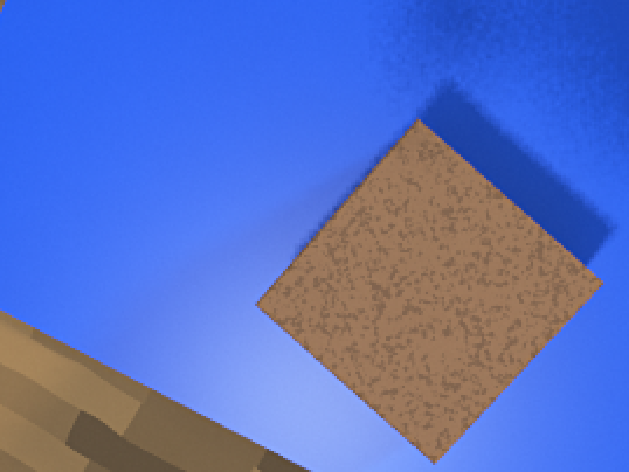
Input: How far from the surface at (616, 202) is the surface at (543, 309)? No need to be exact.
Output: 7 centimetres
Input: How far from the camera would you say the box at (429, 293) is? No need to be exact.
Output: 35 centimetres
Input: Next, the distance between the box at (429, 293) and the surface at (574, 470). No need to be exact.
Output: 10 centimetres
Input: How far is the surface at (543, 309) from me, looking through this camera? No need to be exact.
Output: 34 centimetres
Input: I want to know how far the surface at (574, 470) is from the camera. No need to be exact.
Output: 40 centimetres
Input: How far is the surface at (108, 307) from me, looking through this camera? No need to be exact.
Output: 41 centimetres
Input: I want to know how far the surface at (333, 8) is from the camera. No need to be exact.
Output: 40 centimetres
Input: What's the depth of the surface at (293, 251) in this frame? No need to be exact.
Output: 40 centimetres
